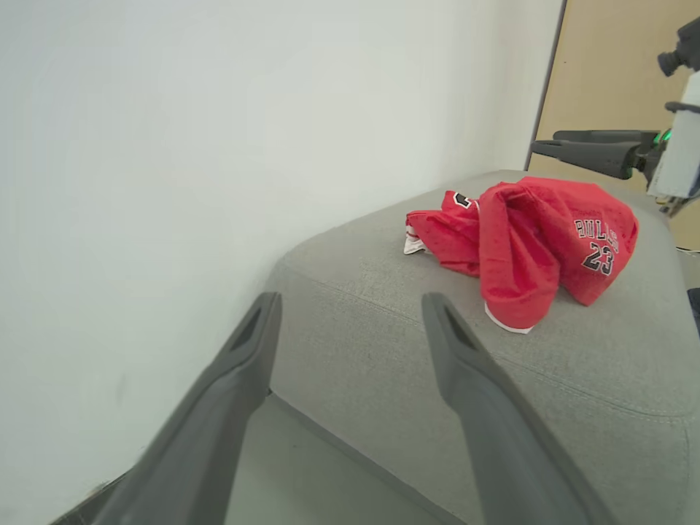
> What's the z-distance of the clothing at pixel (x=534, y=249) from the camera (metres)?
Looks like 0.364 metres.
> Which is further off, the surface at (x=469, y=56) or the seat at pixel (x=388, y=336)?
That would be the surface at (x=469, y=56).
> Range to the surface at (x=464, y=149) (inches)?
The depth is 41.6 inches.
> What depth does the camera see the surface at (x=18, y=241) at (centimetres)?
About 33.0 centimetres from the camera.
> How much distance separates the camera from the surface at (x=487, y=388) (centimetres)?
Close to 8.3 centimetres.
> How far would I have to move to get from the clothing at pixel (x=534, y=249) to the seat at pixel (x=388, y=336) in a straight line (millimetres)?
Best guess: 185 millimetres.
